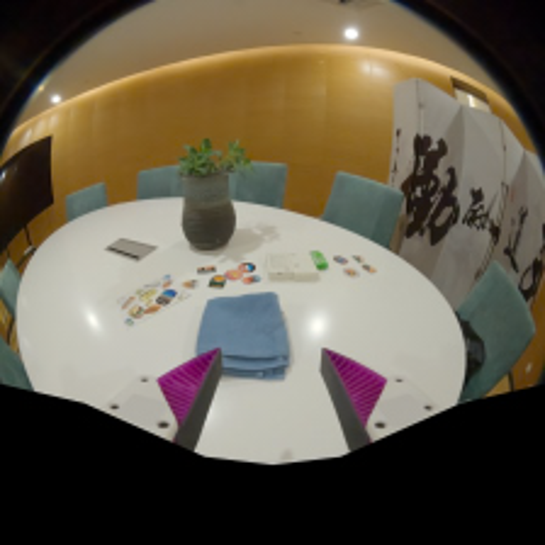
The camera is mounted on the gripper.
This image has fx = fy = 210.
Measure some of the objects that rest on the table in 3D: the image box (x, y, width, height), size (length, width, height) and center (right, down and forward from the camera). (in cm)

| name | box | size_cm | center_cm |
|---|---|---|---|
| folded blue cloth | [197, 292, 93, 88] | [17.9, 16.1, 6.9] | [-6.0, 12.6, 41.9] |

